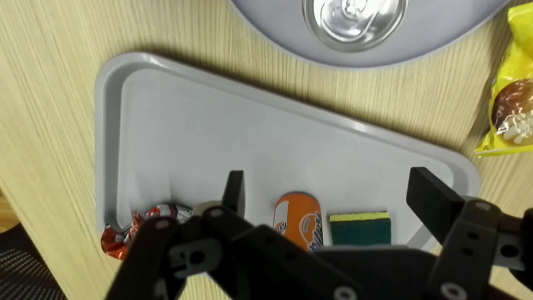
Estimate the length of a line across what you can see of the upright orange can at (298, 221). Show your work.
Real size: about 5.4 cm
Edge pixels: (273, 221), (322, 221)
Size in pixels = 322 - 273 = 49 px
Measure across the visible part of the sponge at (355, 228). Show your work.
Real size: about 7.2 cm
Edge pixels: (329, 230), (391, 227)
Size in pixels = sqrt((391 - 329)^2 + (230 - 227)^2) = 62 px
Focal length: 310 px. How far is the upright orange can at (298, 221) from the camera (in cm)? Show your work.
Distance from the camera = focal length * real size / size in pixels = 310 * 5.4 / 49 = 34.2 cm
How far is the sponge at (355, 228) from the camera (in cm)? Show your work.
Distance from the camera = focal length * real size / size in pixels = 310 * 7.2 / 62 = 36.0 cm
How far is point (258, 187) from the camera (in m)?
0.360
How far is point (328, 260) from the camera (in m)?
0.091
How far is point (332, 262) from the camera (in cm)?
9.1
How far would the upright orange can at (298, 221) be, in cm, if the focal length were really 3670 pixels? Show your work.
Distance from the camera = focal length * real size / size in pixels = 3670 * 5.4 / 49 = 404.4 cm
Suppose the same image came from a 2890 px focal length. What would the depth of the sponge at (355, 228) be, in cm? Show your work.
Distance from the camera = focal length * real size / size in pixels = 2890 * 7.2 / 62 = 335.6 cm
